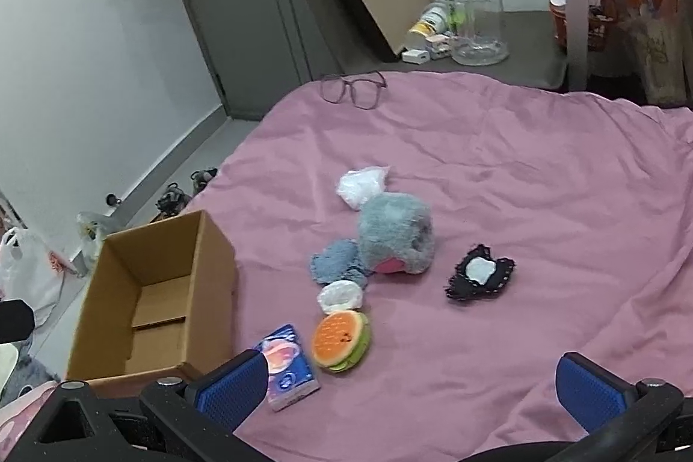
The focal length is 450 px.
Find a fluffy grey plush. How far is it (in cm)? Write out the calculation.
Pixel: (396, 233)
Edges: (395, 271), (397, 193)
Size in pixels = sqrt((397 - 395)**2 + (271 - 193)**2) = 78 px
Actual size ~ 7.8 cm
Depth = focal length * actual size / size in pixels = 450 * 7.8 / 78 = 45.0 cm
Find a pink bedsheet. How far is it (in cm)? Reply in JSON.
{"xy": [639, 222], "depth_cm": 47.2}
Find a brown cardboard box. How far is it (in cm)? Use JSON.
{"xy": [158, 304], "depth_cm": 50.3}
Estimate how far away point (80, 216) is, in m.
1.138
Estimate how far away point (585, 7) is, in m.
0.632
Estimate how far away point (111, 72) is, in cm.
123.5
